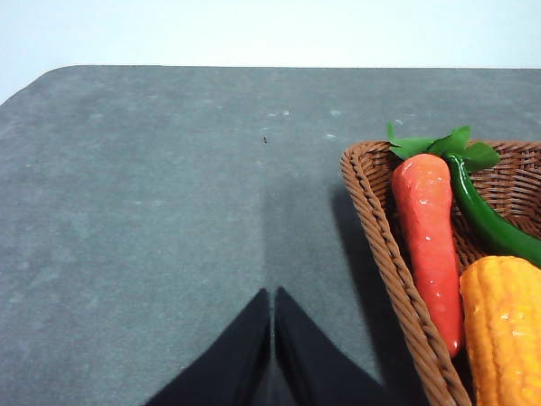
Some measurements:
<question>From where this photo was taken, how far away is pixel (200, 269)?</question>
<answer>30.1 cm.</answer>
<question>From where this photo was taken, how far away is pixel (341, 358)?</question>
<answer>8.5 cm.</answer>
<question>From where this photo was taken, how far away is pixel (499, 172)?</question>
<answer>33.5 cm.</answer>
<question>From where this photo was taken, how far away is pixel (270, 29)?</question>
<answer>67.7 cm.</answer>
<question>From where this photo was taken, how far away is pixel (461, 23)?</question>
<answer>68.8 cm.</answer>
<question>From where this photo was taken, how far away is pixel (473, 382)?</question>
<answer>19.2 cm.</answer>
